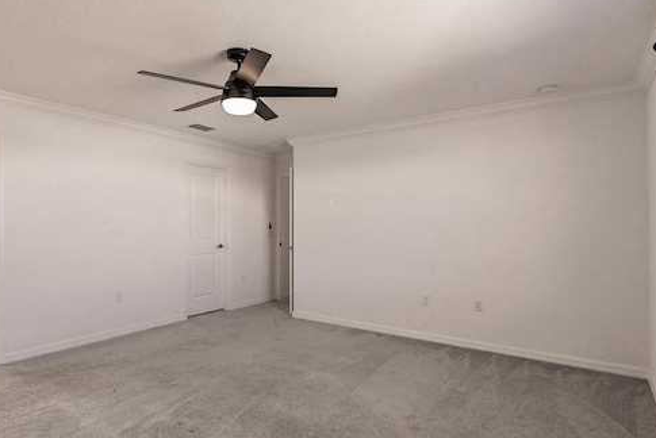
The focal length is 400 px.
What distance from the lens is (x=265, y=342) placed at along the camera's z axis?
4.28 metres

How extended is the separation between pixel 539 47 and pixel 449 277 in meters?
2.40

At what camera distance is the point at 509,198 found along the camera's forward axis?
4224mm

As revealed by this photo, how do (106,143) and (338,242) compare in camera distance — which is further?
(338,242)

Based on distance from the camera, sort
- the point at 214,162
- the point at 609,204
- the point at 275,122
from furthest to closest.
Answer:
the point at 214,162 > the point at 275,122 > the point at 609,204

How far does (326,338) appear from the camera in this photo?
452 centimetres

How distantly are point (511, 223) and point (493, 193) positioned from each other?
351mm

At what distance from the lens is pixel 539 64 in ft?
10.6

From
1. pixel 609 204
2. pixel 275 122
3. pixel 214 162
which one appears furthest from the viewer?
pixel 214 162

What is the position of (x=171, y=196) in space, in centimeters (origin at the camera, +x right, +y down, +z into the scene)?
(-206, -29, 505)

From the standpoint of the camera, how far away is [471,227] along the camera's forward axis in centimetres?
441

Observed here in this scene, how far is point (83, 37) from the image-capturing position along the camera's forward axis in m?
2.48

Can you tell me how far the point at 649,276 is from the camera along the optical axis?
361 centimetres

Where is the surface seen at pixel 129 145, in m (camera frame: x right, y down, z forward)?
(-2.36, -0.87, 4.55)

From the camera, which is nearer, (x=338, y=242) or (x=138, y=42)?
(x=138, y=42)

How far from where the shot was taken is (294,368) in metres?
3.52

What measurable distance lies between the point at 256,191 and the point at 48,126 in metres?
3.15

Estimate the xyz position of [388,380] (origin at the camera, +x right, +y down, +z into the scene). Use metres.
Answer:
(0.49, 1.33, 3.34)

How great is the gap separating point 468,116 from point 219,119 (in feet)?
8.89

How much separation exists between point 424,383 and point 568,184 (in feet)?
7.46

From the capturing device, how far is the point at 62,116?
3.90 meters

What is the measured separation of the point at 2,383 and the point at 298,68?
3428mm

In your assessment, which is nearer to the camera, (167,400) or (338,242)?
(167,400)
